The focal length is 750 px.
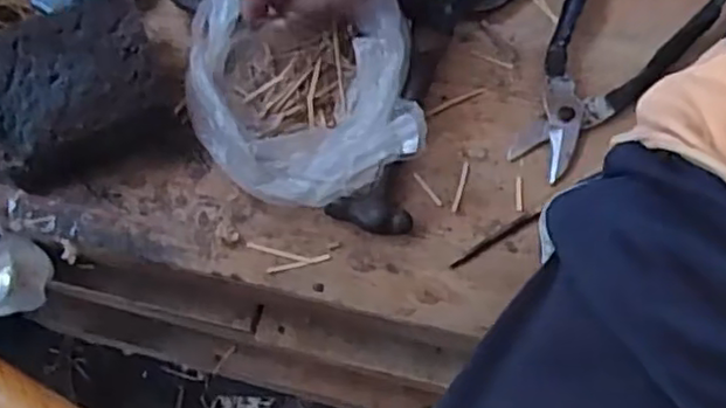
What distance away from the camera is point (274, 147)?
0.47 m

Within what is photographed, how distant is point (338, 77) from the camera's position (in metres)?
0.51

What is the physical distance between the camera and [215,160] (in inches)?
19.35

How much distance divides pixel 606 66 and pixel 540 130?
0.07 m

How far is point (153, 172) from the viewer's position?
49.4cm

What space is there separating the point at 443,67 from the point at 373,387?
0.785ft

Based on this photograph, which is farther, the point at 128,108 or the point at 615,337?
the point at 128,108

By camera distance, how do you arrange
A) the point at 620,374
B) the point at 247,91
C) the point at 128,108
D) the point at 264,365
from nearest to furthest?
the point at 620,374 → the point at 128,108 → the point at 247,91 → the point at 264,365

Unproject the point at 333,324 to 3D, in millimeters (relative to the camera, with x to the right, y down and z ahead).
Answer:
(-21, 85, 528)

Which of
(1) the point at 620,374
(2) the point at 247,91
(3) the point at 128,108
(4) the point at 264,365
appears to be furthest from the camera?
(4) the point at 264,365

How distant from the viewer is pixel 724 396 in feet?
0.96

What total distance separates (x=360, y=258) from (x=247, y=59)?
165 mm

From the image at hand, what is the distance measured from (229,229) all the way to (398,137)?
0.12m

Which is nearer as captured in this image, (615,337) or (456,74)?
(615,337)

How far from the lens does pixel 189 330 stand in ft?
1.91

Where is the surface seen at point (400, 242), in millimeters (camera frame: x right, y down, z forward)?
(23, 24, 475)

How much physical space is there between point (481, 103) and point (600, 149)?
82mm

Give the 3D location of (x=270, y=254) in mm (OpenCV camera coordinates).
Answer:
(-59, 32, 477)

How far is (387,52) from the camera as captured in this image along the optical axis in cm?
46.3

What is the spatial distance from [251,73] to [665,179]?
29.0 cm

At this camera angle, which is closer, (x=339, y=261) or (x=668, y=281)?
(x=668, y=281)

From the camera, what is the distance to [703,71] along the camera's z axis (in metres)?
0.37

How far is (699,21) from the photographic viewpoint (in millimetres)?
498
